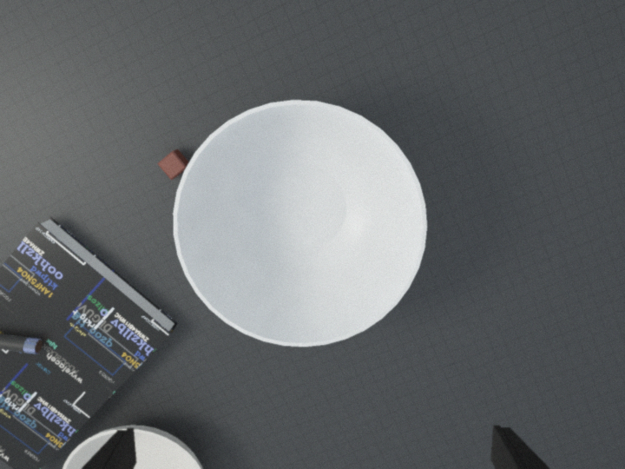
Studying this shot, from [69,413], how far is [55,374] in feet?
0.145

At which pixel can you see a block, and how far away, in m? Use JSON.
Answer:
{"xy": [174, 164], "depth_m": 0.487}

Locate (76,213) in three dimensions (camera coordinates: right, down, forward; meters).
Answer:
(-0.224, -0.020, 0.520)

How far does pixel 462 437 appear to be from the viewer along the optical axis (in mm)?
573

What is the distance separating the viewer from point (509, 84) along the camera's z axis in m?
0.482

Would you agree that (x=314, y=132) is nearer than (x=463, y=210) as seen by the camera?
Yes

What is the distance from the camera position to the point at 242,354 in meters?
0.554

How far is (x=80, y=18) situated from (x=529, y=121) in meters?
0.405

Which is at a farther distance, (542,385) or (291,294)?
(542,385)

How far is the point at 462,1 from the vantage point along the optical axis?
465mm

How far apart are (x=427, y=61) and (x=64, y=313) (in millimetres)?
408

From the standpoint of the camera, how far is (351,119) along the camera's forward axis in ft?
1.404

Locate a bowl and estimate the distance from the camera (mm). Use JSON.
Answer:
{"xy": [299, 223], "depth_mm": 514}

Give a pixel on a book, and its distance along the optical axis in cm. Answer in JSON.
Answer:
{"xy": [75, 337], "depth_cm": 52.7}

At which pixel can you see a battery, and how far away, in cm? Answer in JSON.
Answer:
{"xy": [20, 344], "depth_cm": 51.5}

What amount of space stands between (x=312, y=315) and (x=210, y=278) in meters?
0.096

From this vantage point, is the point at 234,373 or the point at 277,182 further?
the point at 234,373

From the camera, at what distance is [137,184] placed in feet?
1.679

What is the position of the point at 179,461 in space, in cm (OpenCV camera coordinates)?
(-14.2, 24.2, 58.3)

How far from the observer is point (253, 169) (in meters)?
0.495

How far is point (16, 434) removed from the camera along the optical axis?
1.823 feet
